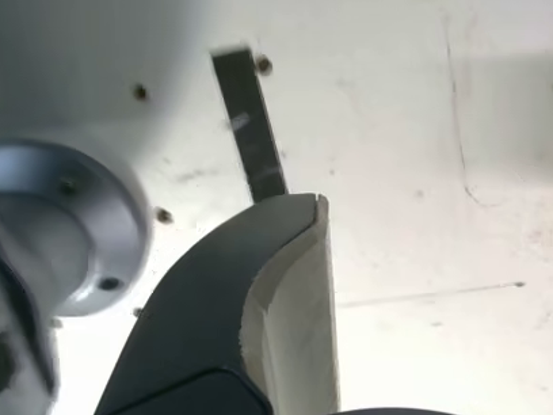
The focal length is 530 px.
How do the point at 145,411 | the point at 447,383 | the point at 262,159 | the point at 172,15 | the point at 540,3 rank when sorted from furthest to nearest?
1. the point at 447,383
2. the point at 262,159
3. the point at 172,15
4. the point at 540,3
5. the point at 145,411

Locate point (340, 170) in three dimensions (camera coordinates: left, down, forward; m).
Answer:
(-0.034, -0.019, 0.277)

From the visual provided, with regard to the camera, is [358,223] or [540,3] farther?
[358,223]

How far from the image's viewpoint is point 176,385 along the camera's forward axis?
0.072 m

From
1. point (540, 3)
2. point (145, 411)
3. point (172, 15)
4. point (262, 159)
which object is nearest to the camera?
point (145, 411)

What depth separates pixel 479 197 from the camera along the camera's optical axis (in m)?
0.271

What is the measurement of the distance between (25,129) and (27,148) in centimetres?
1.0

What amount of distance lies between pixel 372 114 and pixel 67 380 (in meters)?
0.269

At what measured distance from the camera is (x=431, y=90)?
25.4 cm

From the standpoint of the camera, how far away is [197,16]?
0.259 m

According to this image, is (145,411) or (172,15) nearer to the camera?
(145,411)

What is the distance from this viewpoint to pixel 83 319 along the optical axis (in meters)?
0.340

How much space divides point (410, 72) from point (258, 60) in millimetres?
73

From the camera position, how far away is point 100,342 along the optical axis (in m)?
0.346

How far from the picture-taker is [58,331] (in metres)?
0.347

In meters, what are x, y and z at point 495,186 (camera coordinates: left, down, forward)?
(-0.114, -0.011, 0.267)

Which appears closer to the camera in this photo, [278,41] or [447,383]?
[278,41]

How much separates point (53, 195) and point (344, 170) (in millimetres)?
153

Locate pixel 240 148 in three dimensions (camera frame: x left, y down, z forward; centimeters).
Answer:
(1.8, -3.0, 28.1)

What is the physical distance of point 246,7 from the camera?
254mm

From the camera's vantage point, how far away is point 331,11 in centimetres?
24.9

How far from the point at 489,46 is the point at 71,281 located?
236mm

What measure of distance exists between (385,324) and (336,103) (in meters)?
0.134
